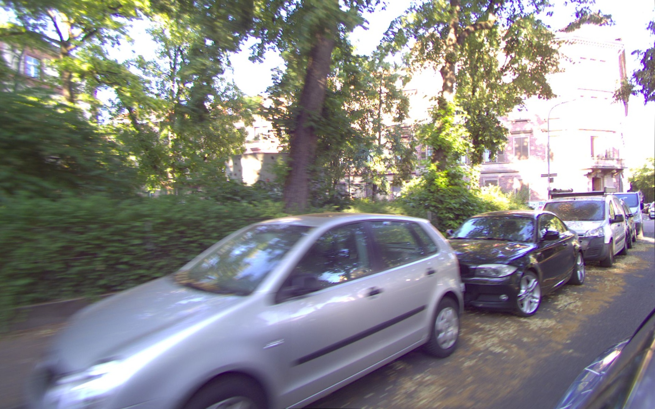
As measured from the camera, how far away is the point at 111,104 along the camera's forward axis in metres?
6.72

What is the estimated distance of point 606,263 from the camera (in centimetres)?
806

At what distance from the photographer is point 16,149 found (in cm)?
472

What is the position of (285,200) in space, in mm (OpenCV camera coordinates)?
(-806, 1, 7200)

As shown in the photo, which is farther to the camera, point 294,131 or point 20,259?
point 294,131

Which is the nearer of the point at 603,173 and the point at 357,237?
the point at 357,237

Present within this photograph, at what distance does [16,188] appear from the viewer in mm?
4723

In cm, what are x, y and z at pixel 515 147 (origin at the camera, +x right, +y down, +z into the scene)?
(1908, -508, 3350)

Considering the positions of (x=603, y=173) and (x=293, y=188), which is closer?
(x=293, y=188)

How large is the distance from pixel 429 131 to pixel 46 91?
1017 centimetres

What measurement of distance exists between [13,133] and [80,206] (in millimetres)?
1323

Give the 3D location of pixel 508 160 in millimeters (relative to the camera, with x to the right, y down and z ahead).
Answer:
(18414, -3838, 33687)

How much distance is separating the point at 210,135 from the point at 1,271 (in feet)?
61.0

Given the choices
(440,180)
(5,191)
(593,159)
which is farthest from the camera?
(593,159)

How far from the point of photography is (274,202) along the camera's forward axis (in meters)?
7.57

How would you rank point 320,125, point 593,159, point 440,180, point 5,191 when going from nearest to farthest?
point 5,191
point 320,125
point 440,180
point 593,159

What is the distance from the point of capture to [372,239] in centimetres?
474

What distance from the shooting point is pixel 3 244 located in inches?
158

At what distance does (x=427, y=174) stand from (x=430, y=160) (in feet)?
1.48

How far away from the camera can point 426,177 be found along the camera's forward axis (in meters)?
11.0

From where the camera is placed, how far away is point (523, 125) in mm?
33332

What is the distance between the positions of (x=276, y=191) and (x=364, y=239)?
4.25 metres

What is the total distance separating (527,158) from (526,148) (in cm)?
95
